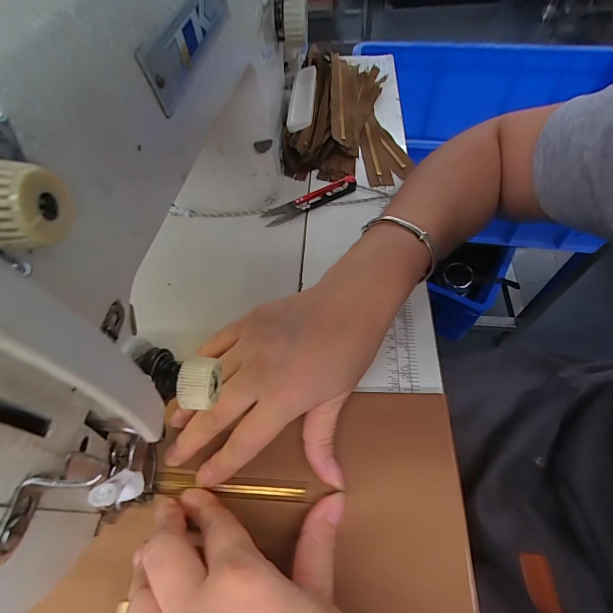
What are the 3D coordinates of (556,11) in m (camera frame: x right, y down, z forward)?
(1.357, -1.601, 1.886)

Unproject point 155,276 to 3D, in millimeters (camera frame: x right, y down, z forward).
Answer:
(-138, -27, 318)

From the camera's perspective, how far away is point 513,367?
44.4 centimetres

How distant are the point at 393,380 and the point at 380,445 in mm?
49

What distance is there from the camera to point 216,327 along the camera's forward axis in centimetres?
29.3

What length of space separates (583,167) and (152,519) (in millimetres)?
365

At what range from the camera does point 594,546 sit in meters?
0.278

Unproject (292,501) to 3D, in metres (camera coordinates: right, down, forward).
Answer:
(-0.009, 0.123, 0.220)

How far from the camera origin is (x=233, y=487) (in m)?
0.225

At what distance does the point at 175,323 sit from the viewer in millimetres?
294

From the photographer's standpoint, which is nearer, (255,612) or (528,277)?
(255,612)

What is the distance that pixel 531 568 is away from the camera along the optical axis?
0.284 meters

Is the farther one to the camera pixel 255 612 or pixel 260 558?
pixel 260 558

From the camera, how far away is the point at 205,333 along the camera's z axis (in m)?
0.289

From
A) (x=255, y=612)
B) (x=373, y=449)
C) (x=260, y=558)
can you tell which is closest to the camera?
(x=255, y=612)

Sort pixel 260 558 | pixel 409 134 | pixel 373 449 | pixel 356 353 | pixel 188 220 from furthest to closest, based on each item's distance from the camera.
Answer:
pixel 409 134, pixel 188 220, pixel 373 449, pixel 356 353, pixel 260 558

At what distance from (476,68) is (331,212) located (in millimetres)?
604

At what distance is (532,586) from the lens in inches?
11.06

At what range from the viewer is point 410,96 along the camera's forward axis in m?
0.750

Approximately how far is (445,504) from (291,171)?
342 millimetres

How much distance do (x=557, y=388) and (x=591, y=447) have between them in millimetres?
77

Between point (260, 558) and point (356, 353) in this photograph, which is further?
point (356, 353)

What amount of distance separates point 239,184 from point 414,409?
0.829 ft
